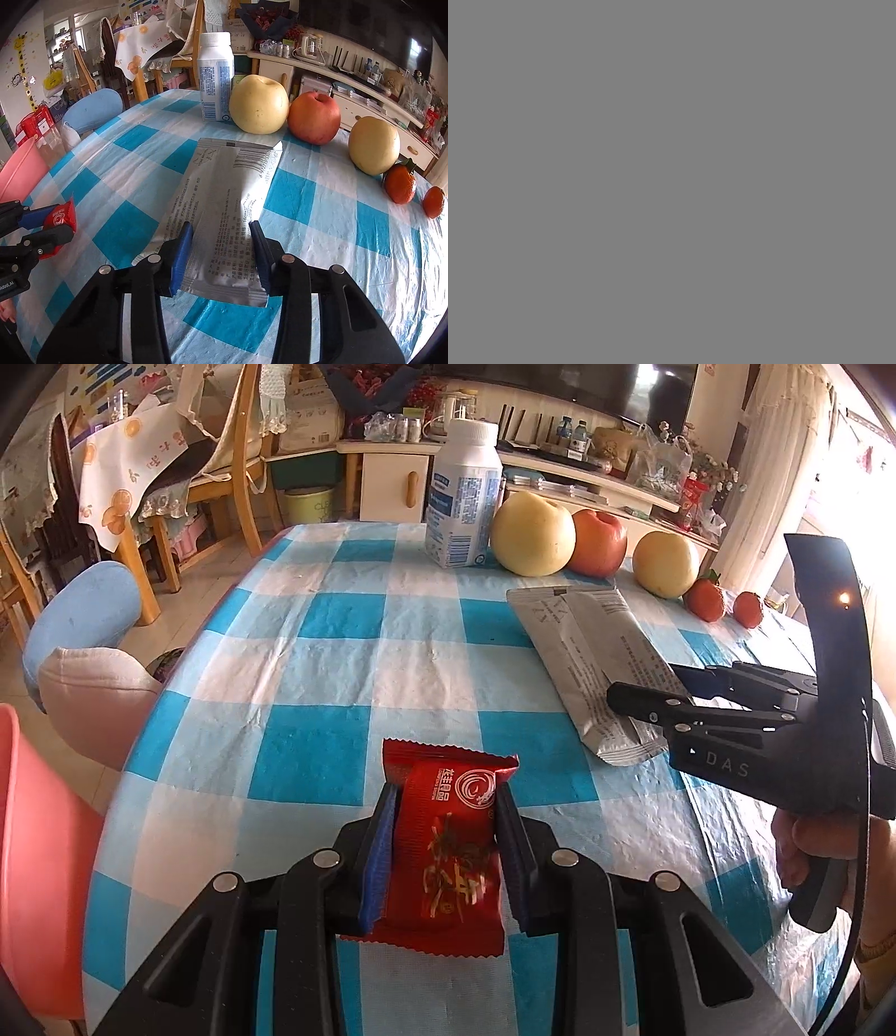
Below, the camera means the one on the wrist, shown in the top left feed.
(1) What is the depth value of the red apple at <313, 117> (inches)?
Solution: 7.0 inches
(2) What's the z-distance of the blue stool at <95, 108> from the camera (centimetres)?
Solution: 46.0 centimetres
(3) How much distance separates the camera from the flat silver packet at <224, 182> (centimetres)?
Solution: 13.6 centimetres
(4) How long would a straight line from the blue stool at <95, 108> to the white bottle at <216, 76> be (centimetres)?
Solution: 54.4 centimetres
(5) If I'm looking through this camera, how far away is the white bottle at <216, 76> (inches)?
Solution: 7.6 inches
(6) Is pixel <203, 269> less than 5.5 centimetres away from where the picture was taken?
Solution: No
